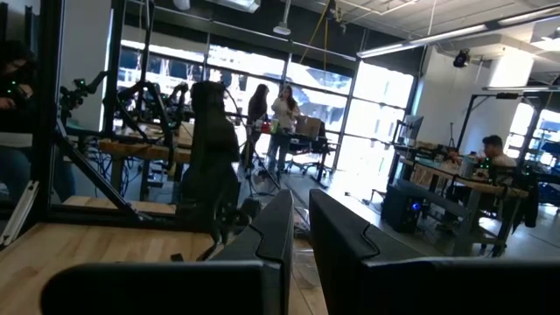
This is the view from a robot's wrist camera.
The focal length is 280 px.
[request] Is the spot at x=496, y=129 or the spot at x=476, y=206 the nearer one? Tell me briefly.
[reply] The nearer one is the spot at x=476, y=206.
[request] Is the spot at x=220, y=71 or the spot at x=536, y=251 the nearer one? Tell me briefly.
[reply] The nearer one is the spot at x=536, y=251.
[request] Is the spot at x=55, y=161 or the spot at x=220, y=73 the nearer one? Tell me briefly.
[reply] The nearer one is the spot at x=55, y=161.
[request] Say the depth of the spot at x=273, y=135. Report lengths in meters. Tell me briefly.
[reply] 4.34 meters or so.
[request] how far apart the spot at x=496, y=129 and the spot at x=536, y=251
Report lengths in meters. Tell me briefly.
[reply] They're about 1.60 meters apart.
